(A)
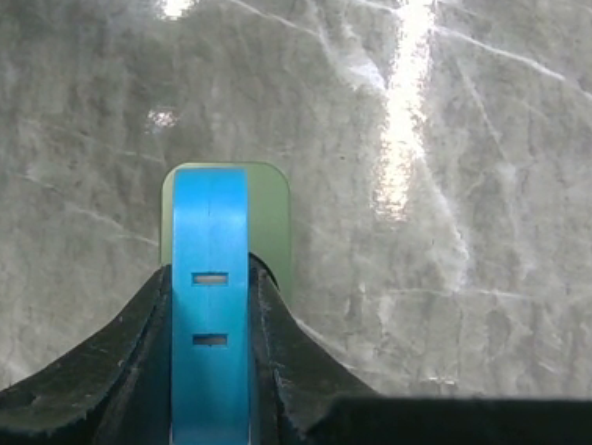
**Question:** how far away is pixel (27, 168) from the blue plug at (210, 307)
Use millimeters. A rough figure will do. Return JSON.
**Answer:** {"answer_mm": 167}

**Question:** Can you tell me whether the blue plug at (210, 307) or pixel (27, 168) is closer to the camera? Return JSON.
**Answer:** {"answer": "blue plug at (210, 307)"}

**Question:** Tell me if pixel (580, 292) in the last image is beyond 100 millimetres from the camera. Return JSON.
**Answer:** {"answer": true}

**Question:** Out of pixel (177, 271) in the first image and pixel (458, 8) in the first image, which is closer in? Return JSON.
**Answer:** {"answer": "pixel (177, 271) in the first image"}

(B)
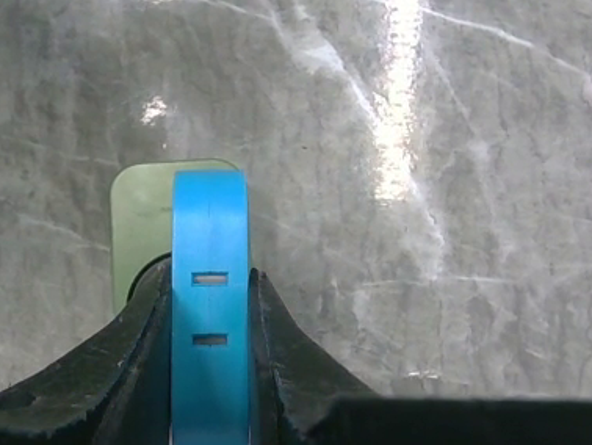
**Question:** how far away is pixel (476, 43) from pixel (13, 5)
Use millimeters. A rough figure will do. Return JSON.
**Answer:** {"answer_mm": 180}

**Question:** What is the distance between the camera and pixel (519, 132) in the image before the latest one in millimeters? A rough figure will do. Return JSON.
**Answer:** {"answer_mm": 243}

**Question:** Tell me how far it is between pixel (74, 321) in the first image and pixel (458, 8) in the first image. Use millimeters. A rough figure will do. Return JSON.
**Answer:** {"answer_mm": 197}

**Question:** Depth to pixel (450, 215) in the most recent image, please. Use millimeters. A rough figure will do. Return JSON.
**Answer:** {"answer_mm": 227}

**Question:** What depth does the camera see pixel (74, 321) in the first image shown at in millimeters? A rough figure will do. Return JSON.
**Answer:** {"answer_mm": 244}

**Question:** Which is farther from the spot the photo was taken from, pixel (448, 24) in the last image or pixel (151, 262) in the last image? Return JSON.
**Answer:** {"answer": "pixel (448, 24) in the last image"}

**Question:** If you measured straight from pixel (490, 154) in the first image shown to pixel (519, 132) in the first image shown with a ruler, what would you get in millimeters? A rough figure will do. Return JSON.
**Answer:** {"answer_mm": 13}

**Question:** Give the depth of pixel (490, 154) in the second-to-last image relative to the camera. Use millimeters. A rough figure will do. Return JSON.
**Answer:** {"answer_mm": 243}

